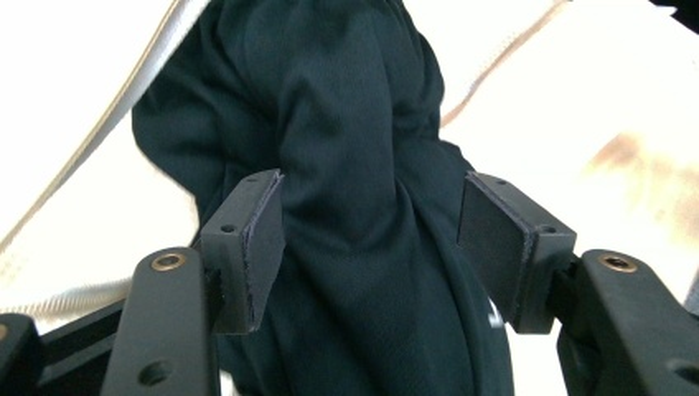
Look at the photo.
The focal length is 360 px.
What distance is the black garment seen at (x=355, y=124) from the camera at? Tell me briefly. -> Looks like 0.104 metres.
Could you estimate how far the spot at pixel (x=595, y=266) is from the camera? Tell me briefly. -> 0.067 metres.
What is the depth value of the spot at pixel (x=455, y=345)? Tell me briefly. -> Looks like 0.099 metres.
So how far away from us is the spot at pixel (x=225, y=221) in this picture? Tell me briefly. -> I'd say 0.077 metres.
Tell me the distance from the camera to the spot at pixel (x=478, y=116). Tell me briefly. -> The spot at pixel (x=478, y=116) sits about 0.220 metres away.
What's the distance from my viewpoint to the spot at pixel (x=658, y=279)? Tell me briefly. -> Estimated at 0.064 metres.
What depth does the camera see the spot at pixel (x=46, y=197) at? Tell me briefly. -> I'd estimate 0.145 metres.
